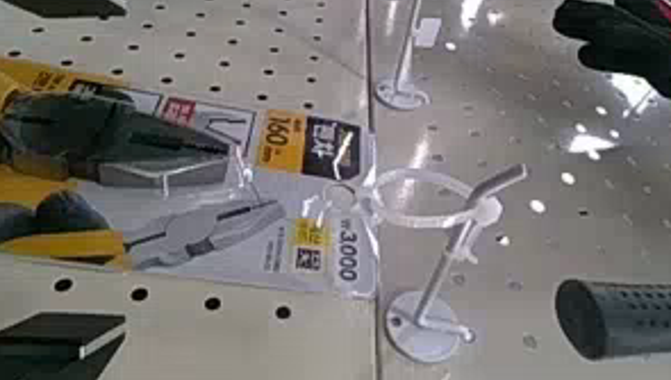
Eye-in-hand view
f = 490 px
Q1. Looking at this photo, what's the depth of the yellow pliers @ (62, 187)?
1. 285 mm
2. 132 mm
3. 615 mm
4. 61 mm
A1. 2

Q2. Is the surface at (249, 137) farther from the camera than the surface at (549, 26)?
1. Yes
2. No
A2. 2

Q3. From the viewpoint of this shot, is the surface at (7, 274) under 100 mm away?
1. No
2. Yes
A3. 1

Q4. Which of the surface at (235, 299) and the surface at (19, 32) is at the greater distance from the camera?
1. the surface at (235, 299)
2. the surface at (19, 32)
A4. 2

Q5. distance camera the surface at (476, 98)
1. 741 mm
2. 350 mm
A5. 2

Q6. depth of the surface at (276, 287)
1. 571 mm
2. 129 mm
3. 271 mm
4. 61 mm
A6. 2

